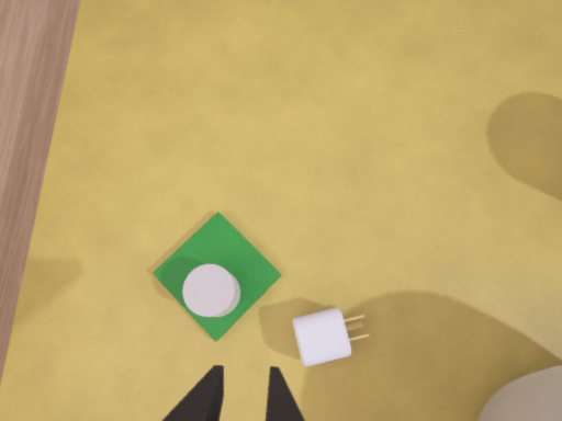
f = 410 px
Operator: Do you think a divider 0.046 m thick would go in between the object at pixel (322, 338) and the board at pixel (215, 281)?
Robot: No
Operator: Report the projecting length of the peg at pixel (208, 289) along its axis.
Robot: 0.035 m
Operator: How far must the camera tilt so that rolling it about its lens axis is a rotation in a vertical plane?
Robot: 75°
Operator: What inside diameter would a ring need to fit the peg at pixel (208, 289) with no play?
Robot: 0.034 m
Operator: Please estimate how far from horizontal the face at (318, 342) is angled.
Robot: 0°
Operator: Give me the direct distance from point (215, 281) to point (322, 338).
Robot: 0.079 m
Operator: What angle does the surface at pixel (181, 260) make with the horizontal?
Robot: 0°
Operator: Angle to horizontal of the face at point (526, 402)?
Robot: 81°
